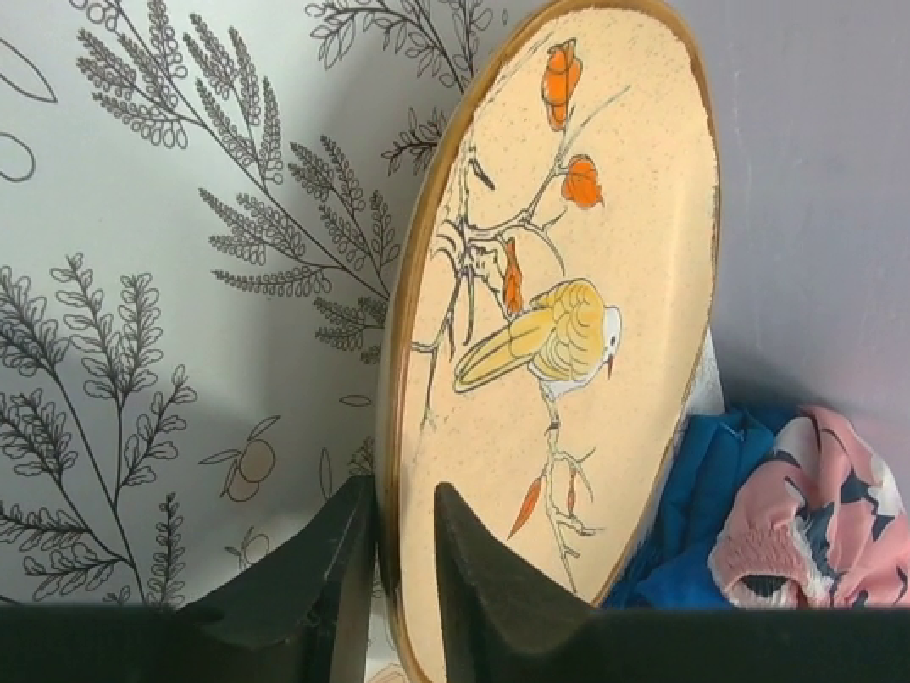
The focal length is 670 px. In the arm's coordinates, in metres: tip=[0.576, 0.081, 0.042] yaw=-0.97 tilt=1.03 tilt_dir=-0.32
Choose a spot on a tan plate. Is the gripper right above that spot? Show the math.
Tan plate: pixel (549, 314)
Spot straight below the gripper: (398, 492)
Error right in the picture ~ 0.067 m
Error up in the picture ~ 0.030 m
Picture right, in the arm's axes = (cos(yaw), sin(yaw)) = (cos(-0.97), sin(-0.97)) = (0.565, -0.825)
Picture up, in the arm's axes = (-sin(yaw), cos(yaw)) = (0.825, 0.565)
Move = error right * picture right + error up * picture up = 0.067 * (0.565, -0.825) + 0.030 * (0.825, 0.565) = (0.063, -0.038) m
New position = tip + move = (0.576, 0.081) + (0.063, -0.038) = (0.639, 0.043) m
Distance to move = sqrt(0.063**2 + (-0.038)**2) = 0.074 m
Lined up (within 0.02 m)? 0.074 >= 0.02, so no
